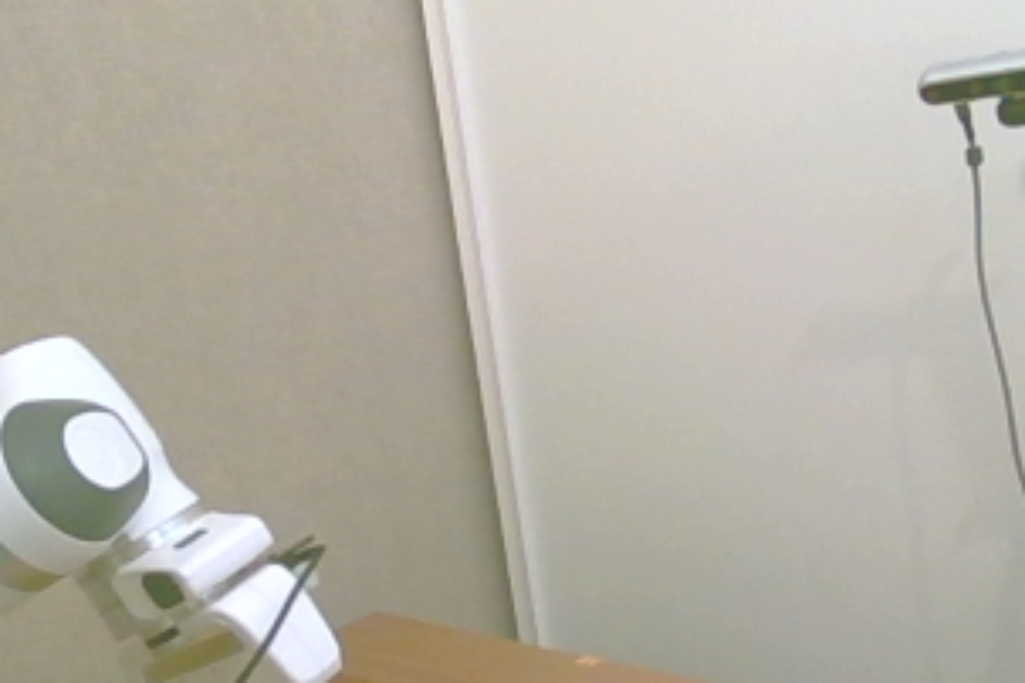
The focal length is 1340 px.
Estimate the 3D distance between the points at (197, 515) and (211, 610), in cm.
7.5
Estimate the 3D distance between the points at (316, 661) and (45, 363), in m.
0.228
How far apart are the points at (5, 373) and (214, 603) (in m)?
0.173
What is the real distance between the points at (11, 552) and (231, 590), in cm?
12.0
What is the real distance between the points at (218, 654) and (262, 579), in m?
0.067
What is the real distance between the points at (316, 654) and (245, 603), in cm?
4.9
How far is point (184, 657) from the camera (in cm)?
82.0
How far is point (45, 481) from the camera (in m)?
0.675
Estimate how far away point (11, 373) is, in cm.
74.5
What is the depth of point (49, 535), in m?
0.680
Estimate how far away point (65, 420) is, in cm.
69.8
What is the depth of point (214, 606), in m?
0.745
